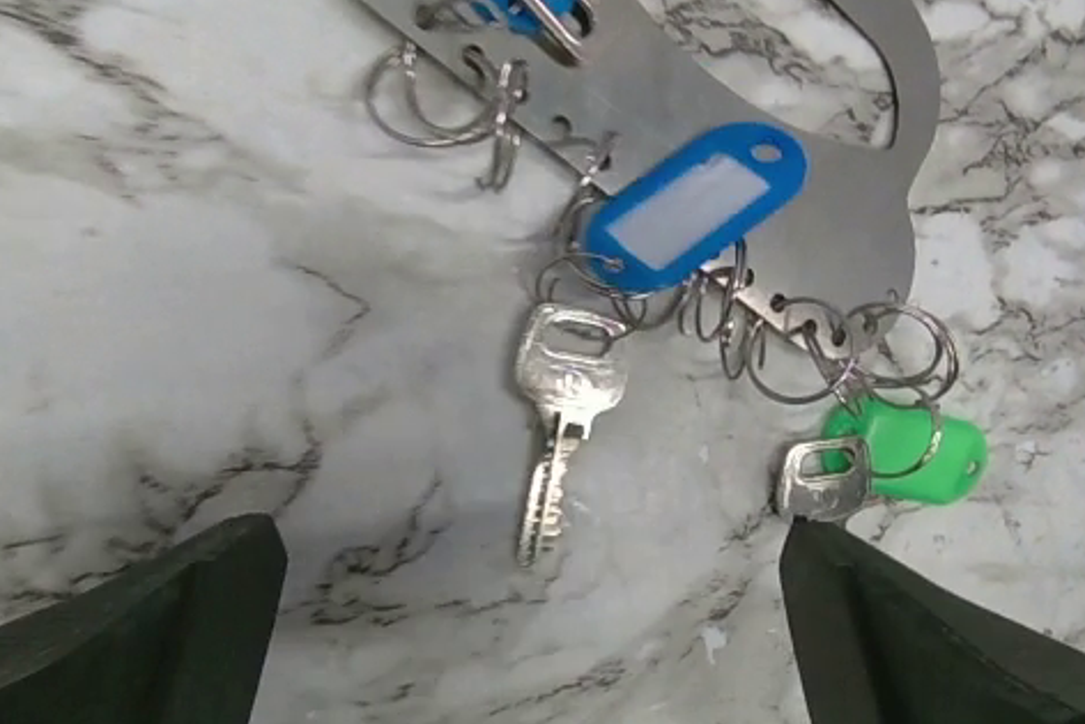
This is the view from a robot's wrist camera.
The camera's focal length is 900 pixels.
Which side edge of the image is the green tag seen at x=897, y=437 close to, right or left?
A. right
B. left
A. right
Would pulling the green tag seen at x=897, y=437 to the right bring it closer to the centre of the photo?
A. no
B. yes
A. no
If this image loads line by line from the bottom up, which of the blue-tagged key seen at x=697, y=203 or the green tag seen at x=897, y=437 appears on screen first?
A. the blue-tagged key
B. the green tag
B. the green tag
